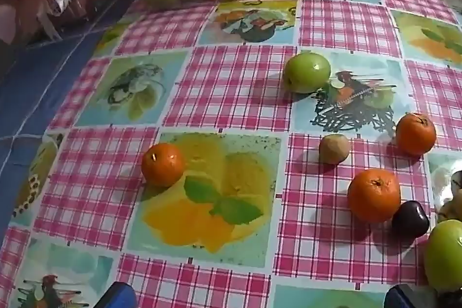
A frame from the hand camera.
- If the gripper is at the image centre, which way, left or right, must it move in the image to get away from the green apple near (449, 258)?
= left
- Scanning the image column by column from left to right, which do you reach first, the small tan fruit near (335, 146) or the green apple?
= the small tan fruit
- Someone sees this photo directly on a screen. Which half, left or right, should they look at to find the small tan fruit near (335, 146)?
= right
